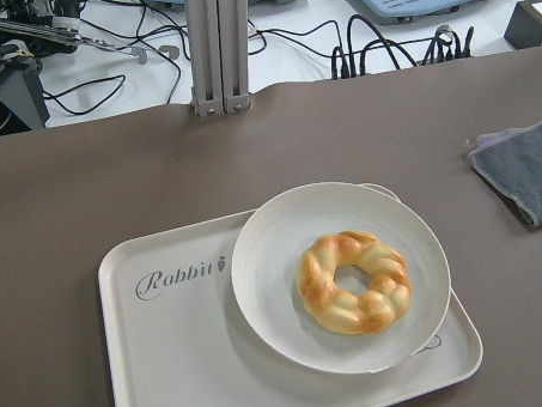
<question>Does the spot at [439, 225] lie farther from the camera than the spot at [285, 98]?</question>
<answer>nope</answer>
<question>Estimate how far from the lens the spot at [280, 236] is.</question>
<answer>55.0 cm</answer>
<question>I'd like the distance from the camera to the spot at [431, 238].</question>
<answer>52.9 cm</answer>
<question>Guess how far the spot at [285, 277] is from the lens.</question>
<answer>52.6 cm</answer>
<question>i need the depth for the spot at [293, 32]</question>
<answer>94.7 cm</answer>
